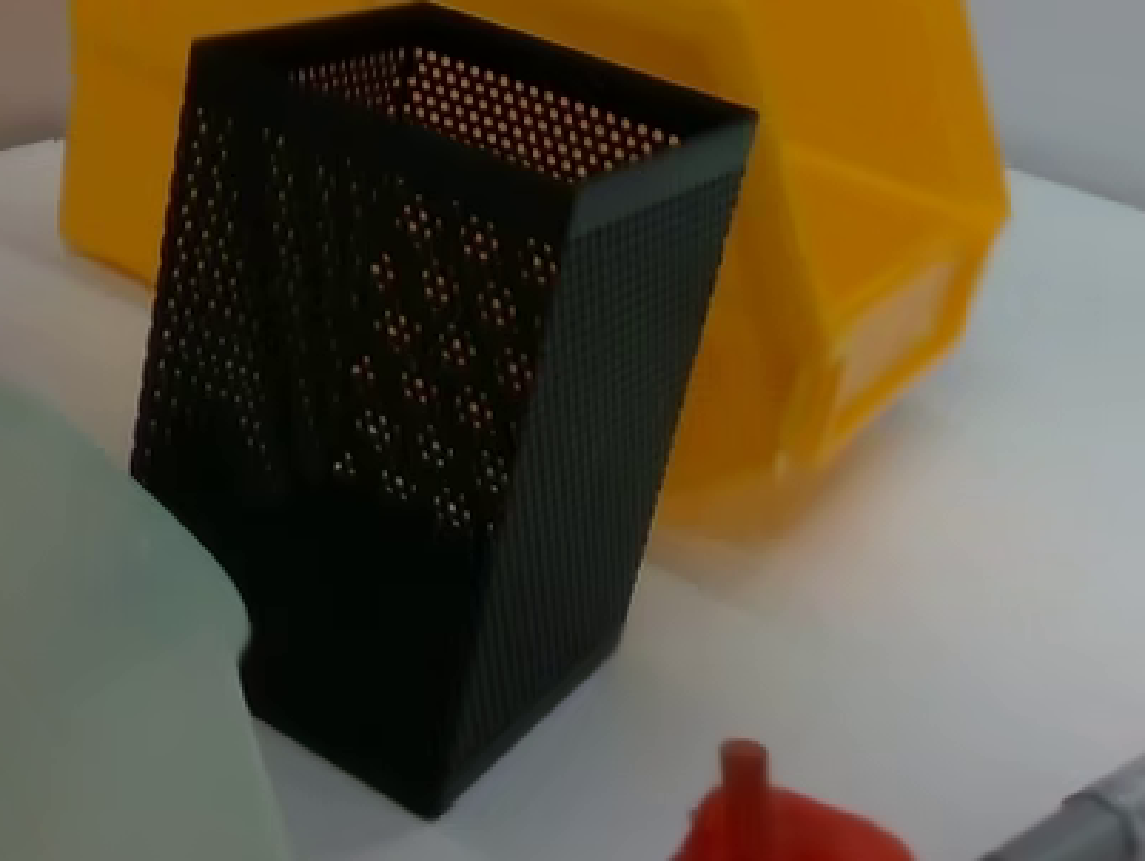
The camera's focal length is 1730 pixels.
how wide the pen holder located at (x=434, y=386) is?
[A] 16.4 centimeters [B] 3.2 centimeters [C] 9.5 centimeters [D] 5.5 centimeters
C

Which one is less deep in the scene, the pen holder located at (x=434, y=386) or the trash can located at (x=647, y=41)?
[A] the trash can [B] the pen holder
B

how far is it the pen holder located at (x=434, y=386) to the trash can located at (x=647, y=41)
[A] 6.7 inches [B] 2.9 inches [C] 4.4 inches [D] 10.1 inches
C

